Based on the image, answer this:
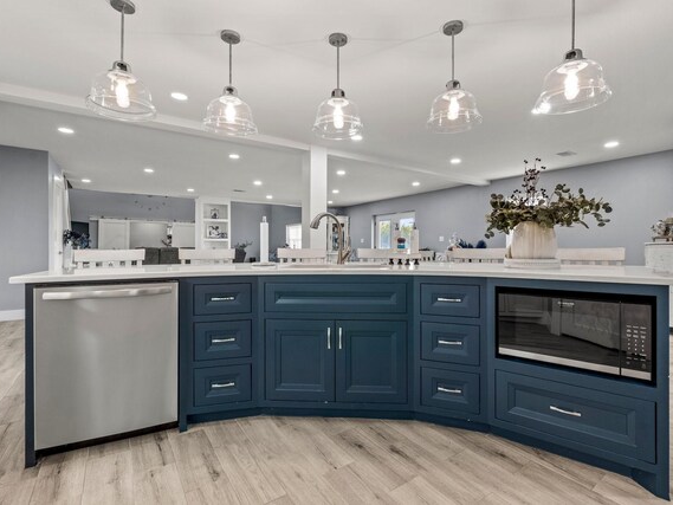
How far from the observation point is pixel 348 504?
1360mm

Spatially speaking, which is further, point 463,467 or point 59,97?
point 59,97

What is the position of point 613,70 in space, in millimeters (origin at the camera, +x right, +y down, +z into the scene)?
(2235, -1468, 2733)

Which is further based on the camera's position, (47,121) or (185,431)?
(47,121)

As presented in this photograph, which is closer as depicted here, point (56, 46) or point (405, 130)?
point (56, 46)

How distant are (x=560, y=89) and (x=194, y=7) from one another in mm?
2155

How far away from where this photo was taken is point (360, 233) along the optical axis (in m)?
11.4

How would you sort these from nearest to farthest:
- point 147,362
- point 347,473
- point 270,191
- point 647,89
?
1. point 347,473
2. point 147,362
3. point 647,89
4. point 270,191

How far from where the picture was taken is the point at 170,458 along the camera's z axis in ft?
5.59

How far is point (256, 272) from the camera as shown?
2046 millimetres

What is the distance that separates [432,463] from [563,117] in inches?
152

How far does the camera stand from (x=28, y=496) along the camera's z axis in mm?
1462

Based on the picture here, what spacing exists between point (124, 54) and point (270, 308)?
2.21 meters

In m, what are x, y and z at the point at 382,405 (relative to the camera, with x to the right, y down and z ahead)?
(0.27, 0.87, 2.00)

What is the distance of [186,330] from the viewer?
194 cm

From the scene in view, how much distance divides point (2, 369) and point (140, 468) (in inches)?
91.3

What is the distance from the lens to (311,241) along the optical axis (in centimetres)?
465

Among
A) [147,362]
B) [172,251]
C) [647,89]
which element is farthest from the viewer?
[172,251]

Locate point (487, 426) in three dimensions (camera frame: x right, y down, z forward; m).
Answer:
(0.82, 0.94, 1.86)

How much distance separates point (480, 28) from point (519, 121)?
1.98 m

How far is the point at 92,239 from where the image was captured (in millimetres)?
10759

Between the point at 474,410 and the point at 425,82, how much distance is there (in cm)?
260

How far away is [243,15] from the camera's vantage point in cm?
217
